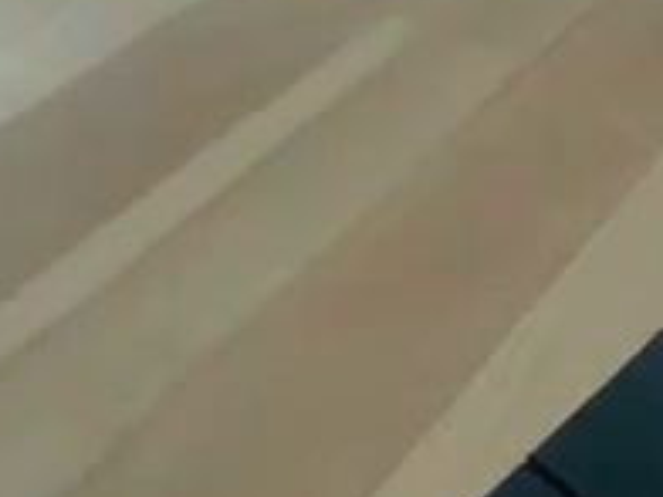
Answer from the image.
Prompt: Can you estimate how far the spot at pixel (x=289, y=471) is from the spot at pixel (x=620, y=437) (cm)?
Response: around 14.6 cm

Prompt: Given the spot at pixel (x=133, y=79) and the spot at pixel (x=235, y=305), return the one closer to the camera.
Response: the spot at pixel (x=235, y=305)

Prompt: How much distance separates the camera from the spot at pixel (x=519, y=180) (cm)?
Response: around 26.6 cm

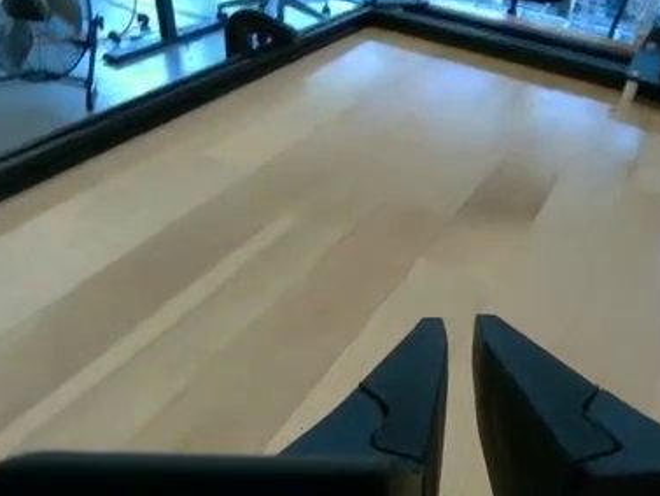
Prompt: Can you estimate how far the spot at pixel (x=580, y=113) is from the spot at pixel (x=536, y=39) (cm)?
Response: around 15.7 cm

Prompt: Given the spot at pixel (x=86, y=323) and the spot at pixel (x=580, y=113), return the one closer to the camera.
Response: the spot at pixel (x=86, y=323)

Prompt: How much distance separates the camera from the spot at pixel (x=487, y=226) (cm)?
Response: around 36.6 cm

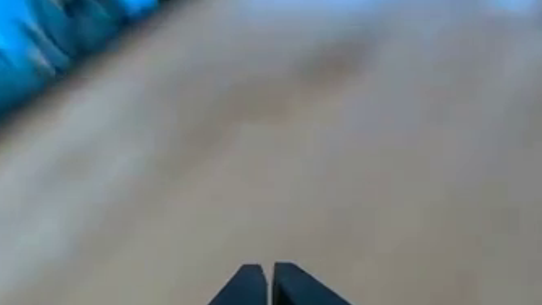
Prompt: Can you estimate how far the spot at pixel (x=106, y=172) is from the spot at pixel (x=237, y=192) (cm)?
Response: around 11.6 cm

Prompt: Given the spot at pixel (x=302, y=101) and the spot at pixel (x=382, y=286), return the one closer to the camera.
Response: the spot at pixel (x=382, y=286)

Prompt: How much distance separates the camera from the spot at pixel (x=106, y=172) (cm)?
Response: around 39.1 cm

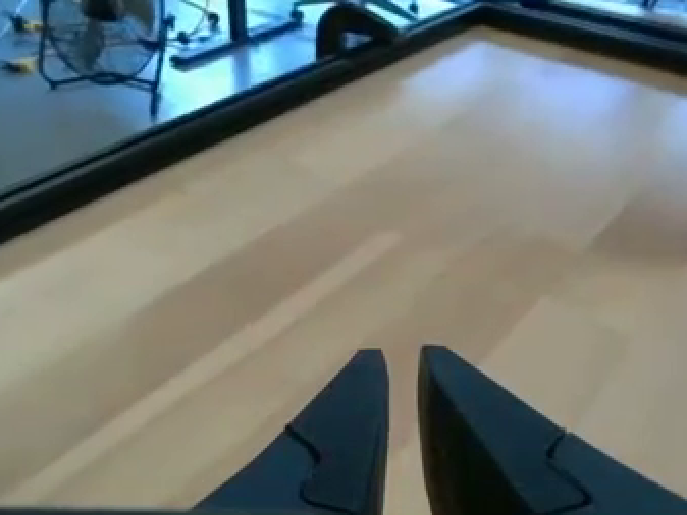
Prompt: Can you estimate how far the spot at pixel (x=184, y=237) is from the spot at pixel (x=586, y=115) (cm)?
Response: around 33.0 cm

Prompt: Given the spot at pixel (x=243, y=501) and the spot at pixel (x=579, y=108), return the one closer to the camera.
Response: the spot at pixel (x=243, y=501)

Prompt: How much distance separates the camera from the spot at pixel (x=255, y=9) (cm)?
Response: around 356.9 cm

